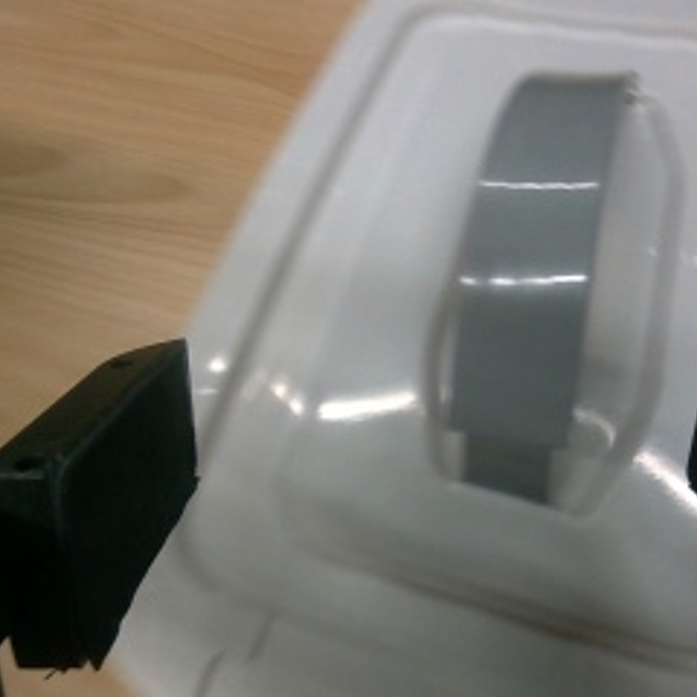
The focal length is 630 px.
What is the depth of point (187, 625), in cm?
13.3
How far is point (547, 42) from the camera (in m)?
0.212
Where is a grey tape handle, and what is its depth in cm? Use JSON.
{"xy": [532, 227], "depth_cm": 12.1}
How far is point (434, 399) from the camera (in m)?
0.152
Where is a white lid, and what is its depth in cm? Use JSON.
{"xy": [355, 576], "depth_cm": 13.4}
